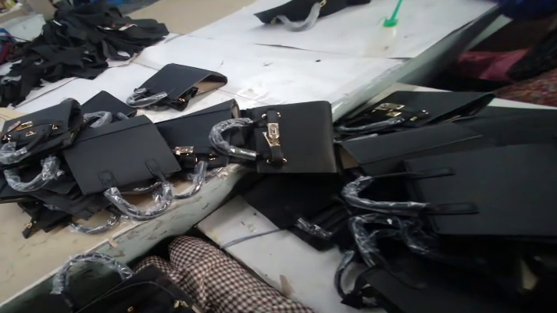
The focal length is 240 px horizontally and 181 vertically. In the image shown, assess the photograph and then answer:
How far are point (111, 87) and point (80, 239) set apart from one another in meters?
0.693

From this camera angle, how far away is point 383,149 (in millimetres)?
531

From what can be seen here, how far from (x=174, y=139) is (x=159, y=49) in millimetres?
786

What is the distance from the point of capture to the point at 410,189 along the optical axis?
471 mm

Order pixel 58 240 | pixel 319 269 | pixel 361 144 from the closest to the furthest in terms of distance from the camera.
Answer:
pixel 58 240, pixel 319 269, pixel 361 144

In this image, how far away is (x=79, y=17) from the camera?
0.972 metres

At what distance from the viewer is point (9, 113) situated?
64.0cm

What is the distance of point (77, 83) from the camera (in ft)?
2.685

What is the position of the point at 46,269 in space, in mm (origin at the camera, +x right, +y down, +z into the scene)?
(-384, 255, 278)

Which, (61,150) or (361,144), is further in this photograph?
(361,144)

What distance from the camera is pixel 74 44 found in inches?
37.13

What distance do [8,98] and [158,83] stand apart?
2.403ft

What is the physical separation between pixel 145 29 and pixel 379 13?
89.5 centimetres

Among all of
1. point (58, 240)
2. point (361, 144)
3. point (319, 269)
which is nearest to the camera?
point (58, 240)

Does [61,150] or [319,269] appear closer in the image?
[61,150]

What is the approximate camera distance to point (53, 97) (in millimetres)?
726

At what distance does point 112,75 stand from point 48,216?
0.797 metres

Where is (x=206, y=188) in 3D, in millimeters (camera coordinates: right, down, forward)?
(-131, 78, 447)

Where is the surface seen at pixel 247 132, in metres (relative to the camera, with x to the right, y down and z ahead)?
(-0.065, -0.065, 0.517)

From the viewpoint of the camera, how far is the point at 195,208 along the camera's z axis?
472mm

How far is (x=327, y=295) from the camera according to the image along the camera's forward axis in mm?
439

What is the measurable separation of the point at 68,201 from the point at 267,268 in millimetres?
411
